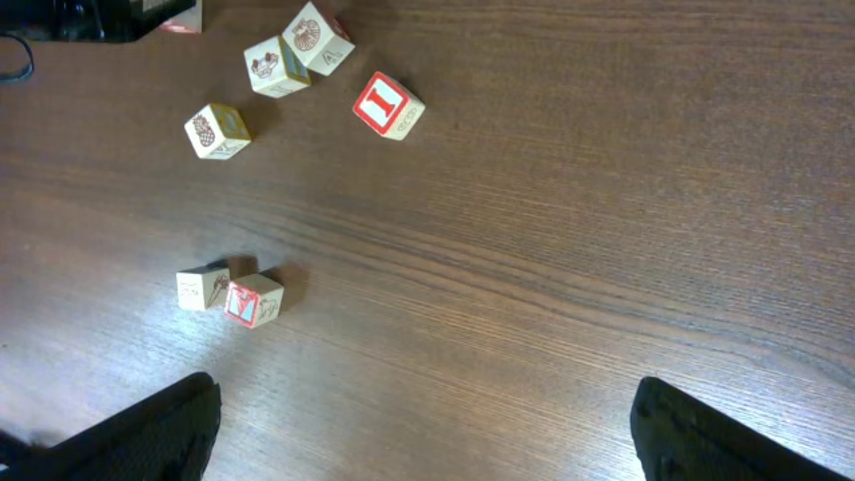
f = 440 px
how far to strafe and how far to raise or lower to aim at the pineapple-print block at (218, 132)
Answer in centimetres. Answer in JSON. Positive means right and down. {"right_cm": -16, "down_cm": -1}
how far do the fingers have to go forward to get to the pineapple-print block at (218, 132)
Answer in centimetres. Answer in JSON. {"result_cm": 25}
